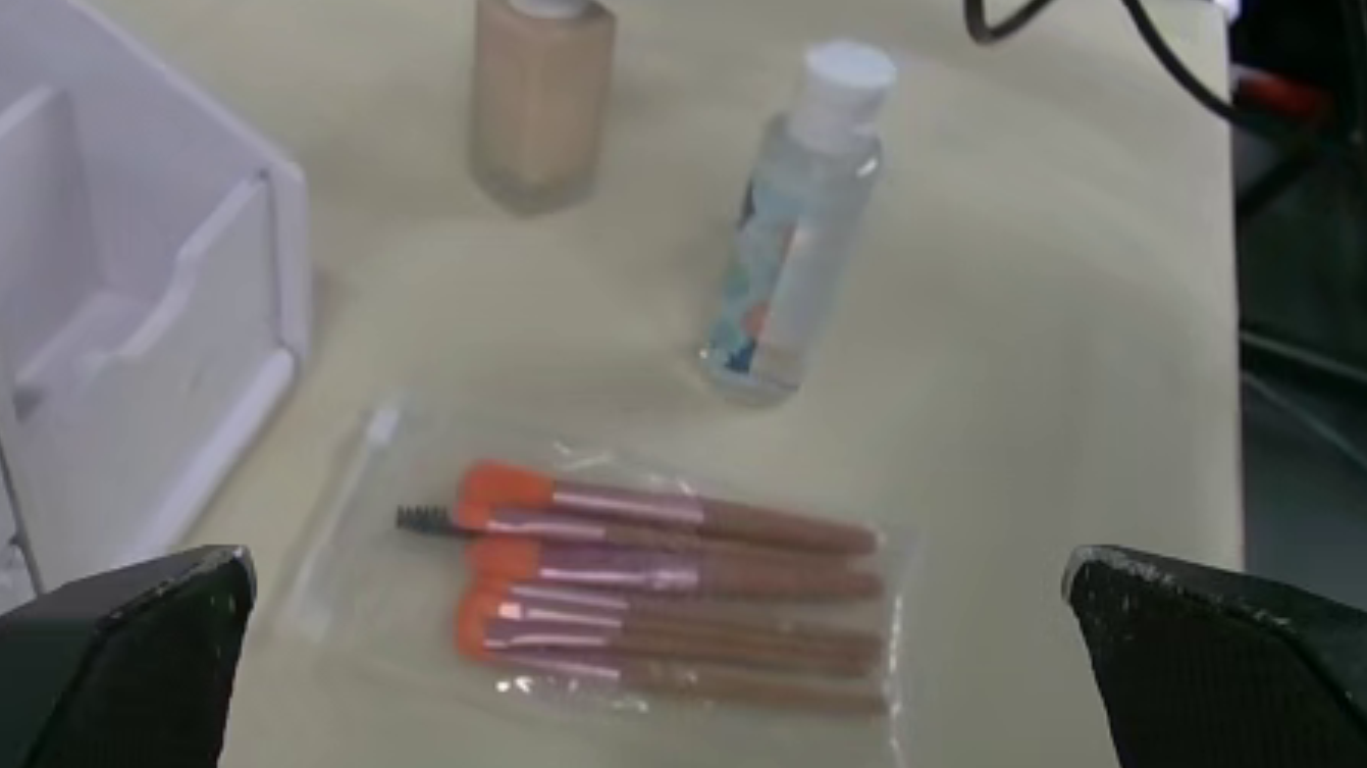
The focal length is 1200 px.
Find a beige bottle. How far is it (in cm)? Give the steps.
Pixel: (539, 38)
Edge pixels: (479, 23), (613, 29)
Apparent size = sqrt((613 - 479)^2 + (29 - 23)^2) = 134 px
True size ≈ 4.1 cm
Depth = focal length * true size / apparent size = 1200 * 4.1 / 134 = 36.7 cm
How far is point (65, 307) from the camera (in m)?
0.315
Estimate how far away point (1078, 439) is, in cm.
36.5
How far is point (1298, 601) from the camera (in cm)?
7.7
